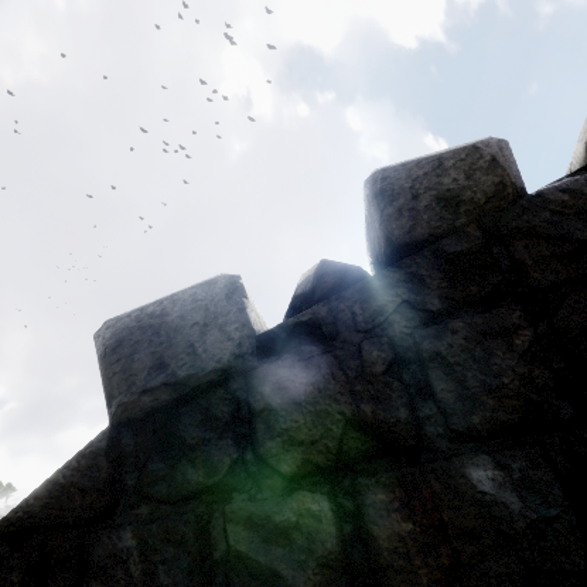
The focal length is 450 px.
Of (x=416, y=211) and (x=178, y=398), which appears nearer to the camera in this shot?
(x=178, y=398)

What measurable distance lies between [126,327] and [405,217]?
1274 millimetres

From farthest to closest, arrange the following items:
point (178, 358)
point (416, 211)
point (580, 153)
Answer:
point (580, 153)
point (416, 211)
point (178, 358)

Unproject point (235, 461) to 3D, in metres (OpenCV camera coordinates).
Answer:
(-0.21, 0.60, 1.60)

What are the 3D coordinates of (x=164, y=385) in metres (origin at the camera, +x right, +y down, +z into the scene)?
(-0.51, 0.37, 1.78)

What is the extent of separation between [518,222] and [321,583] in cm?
150

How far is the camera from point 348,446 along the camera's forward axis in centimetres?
154

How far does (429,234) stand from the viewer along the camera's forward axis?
1908mm

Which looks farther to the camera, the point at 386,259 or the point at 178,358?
the point at 386,259

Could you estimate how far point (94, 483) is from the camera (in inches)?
65.9

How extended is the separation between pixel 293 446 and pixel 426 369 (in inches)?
21.5

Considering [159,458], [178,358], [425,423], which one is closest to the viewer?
[425,423]

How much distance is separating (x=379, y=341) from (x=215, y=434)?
706 mm

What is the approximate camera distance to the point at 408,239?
6.29 ft

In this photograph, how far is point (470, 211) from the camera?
1.90m

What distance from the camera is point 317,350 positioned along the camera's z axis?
175cm

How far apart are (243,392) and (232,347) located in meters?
0.19

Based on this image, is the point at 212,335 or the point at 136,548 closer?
the point at 136,548

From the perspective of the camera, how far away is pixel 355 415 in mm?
1593

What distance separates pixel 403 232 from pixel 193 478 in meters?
1.28

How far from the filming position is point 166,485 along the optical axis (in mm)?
1615

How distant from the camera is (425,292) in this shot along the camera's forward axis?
177cm

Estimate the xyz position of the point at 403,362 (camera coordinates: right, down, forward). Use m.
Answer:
(0.40, 0.25, 1.65)
